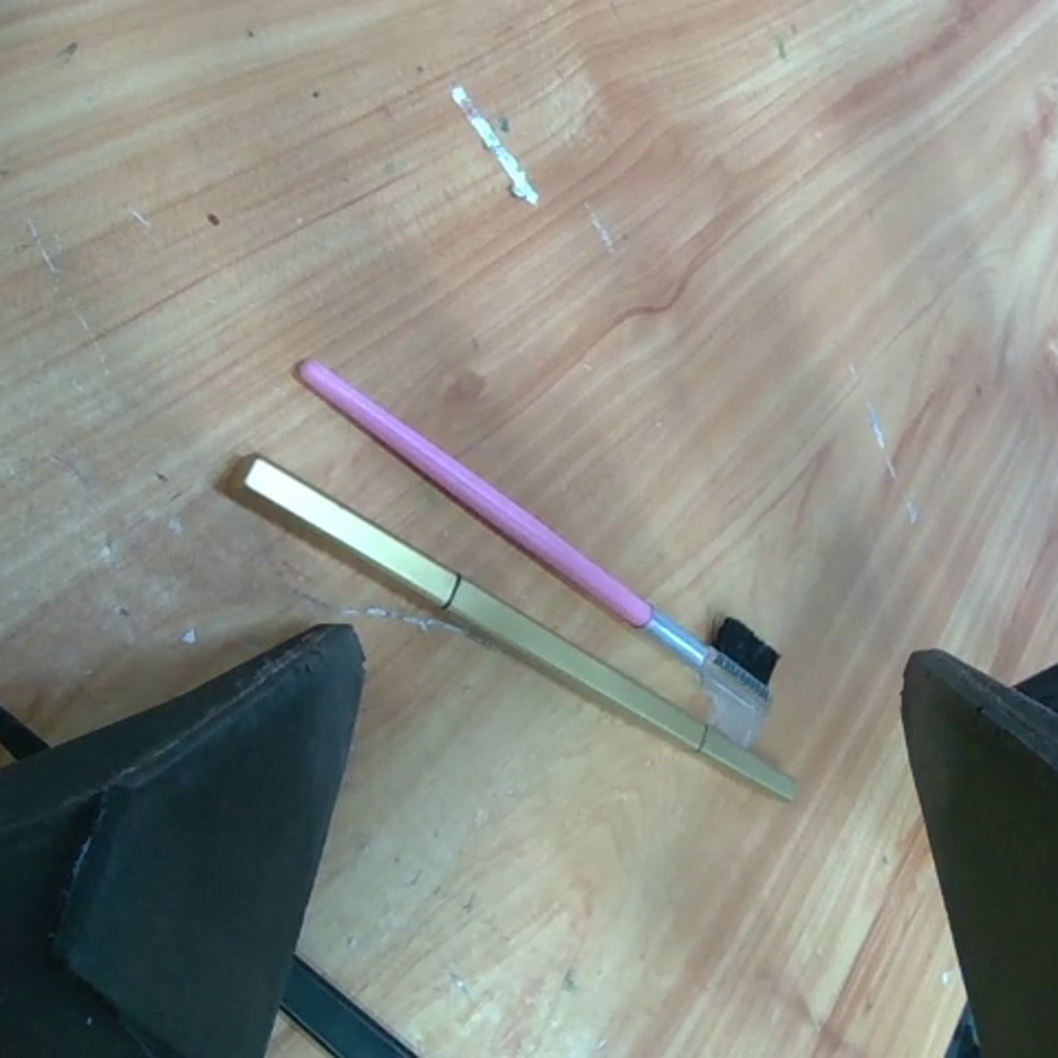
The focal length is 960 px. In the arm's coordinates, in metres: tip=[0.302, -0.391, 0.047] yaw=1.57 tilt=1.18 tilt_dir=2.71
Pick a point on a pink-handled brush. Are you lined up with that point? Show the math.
Pink-handled brush: at (735, 688)
Going straight down, the gripper lands at: (489, 654)
Error right in the image ≈ 0.068 m
Error up in the image ≈ -0.007 m
Image right, in the arm's axes = (cos(yaw), sin(yaw)) = (cos(1.57), sin(1.57)) = (0.001, 1.000)
Image up, in the arm's axes = (-sin(yaw), cos(yaw)) = (-1.000, 0.001)
Move = error right × image right + error up × image up = 0.068 × (0.001, 1.000) + (-0.007) × (-1.000, 0.001) = (0.007, 0.068) m
Goal = tip + move = (0.302, -0.391) + (0.007, 0.068) = (0.309, -0.323) m
Distance to move = √(0.007² + 0.068²) = 0.068 m
Lined up (within 0.02 m)? 0.068 ≥ 0.02, so no
